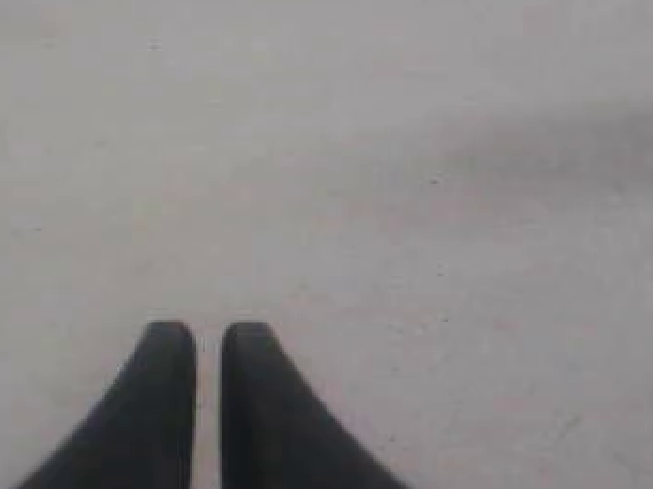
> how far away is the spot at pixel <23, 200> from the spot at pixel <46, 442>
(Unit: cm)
My estimate is 14.6 centimeters.
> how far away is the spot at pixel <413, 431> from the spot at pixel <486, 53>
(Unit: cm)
My estimate is 26.3 centimeters.
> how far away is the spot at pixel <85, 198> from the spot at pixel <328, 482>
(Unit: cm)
My estimate is 37.4 centimeters.
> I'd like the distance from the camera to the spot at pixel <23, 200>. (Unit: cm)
43.3 centimeters, roughly.
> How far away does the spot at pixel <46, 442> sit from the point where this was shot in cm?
That's 32.8 centimeters.
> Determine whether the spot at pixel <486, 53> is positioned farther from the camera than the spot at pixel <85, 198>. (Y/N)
Y
